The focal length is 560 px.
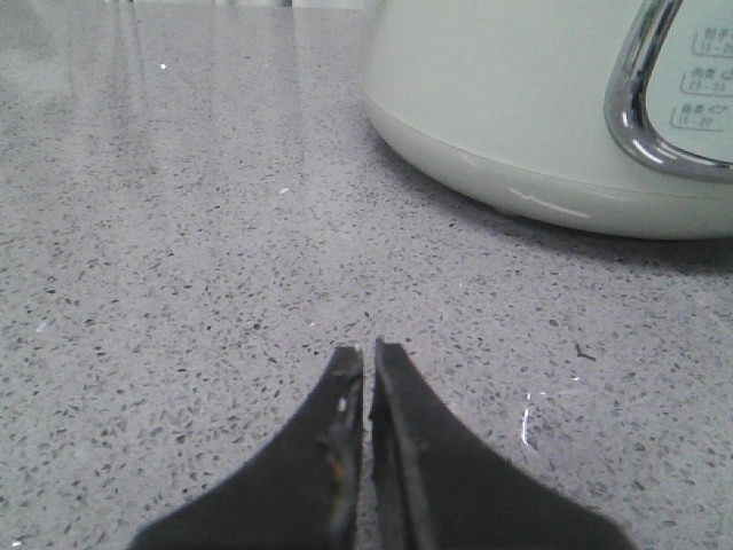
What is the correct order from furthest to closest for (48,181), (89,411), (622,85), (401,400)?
(48,181) → (622,85) → (89,411) → (401,400)

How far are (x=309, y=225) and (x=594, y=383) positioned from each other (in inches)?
5.27

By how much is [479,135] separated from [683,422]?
0.12m

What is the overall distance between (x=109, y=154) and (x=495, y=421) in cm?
24.2

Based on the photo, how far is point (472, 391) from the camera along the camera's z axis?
18.0 centimetres

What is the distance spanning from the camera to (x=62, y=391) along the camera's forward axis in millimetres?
171

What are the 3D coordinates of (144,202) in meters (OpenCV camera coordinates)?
(-0.103, -0.023, 0.263)

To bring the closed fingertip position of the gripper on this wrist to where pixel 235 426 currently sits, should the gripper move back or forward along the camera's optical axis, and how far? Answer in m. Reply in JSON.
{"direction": "forward", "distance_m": 0.048}

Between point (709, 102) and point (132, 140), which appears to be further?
point (132, 140)

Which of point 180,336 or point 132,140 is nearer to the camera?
point 180,336

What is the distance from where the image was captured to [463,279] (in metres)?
0.23

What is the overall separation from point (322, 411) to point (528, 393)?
114 mm

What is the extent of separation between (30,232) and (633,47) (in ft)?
0.79

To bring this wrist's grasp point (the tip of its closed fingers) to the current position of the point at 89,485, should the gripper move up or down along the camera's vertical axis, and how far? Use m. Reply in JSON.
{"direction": "down", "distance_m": 0.027}

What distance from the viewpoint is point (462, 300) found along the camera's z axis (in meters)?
0.22

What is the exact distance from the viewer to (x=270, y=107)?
0.37 meters

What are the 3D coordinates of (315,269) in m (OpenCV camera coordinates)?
(-0.021, 0.007, 0.228)

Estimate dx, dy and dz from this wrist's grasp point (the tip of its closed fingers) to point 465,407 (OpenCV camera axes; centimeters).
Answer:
(3.1, 1.5, 5.8)

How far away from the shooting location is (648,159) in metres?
0.20

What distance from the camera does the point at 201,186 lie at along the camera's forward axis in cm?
27.9

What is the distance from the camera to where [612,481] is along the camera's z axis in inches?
6.15

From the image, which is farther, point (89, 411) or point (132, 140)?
point (132, 140)

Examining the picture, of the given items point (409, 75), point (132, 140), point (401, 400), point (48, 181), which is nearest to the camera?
point (401, 400)

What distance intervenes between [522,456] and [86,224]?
19.8 centimetres

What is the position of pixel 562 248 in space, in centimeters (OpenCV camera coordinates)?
(8.7, -0.2, 25.2)

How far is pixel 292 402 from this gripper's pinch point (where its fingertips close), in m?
0.06

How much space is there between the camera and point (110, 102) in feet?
1.19
